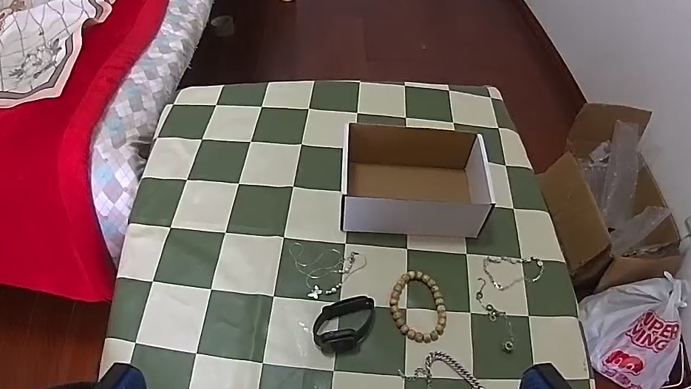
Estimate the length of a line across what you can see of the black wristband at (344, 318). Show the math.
Real span ≈ 5.8 cm
Edge pixels: (344, 300), (344, 352)
Span in pixels = 352 − 300 = 52 px
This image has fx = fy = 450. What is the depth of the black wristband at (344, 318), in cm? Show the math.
Distance from the camera = focal length × real span / span in pixels = 450 × 5.8 / 52 = 50.2 cm
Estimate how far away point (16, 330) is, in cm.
91.9
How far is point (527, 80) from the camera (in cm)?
149.6
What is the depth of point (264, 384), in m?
0.457
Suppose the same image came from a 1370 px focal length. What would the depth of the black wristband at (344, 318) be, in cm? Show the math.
Distance from the camera = focal length × real span / span in pixels = 1370 × 5.8 / 52 = 152.8 cm
